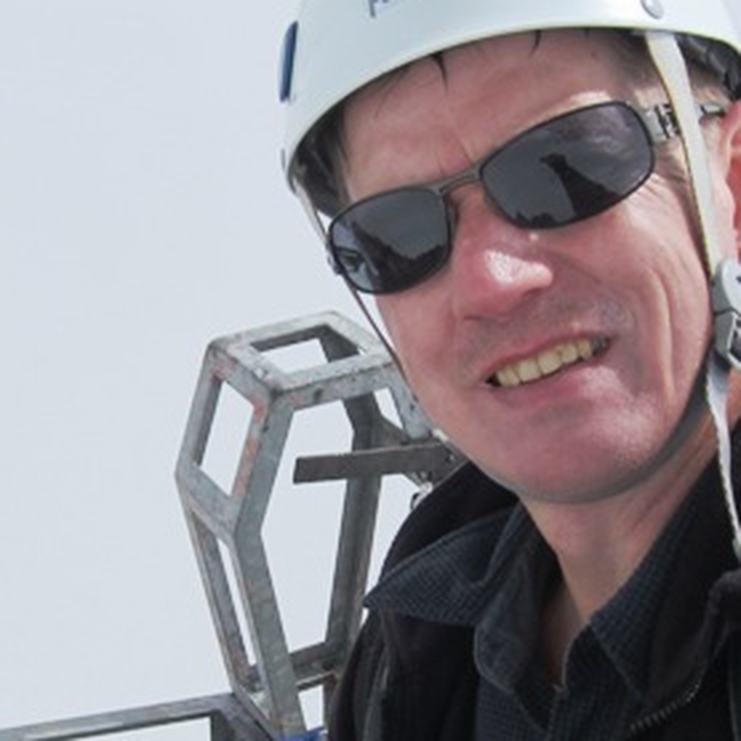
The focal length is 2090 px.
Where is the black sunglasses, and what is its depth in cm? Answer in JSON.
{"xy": [513, 187], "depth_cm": 84.8}
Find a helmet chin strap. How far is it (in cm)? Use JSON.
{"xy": [721, 275], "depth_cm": 85.8}
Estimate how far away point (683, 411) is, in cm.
86.0
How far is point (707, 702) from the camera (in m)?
0.792
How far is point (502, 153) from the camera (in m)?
0.848
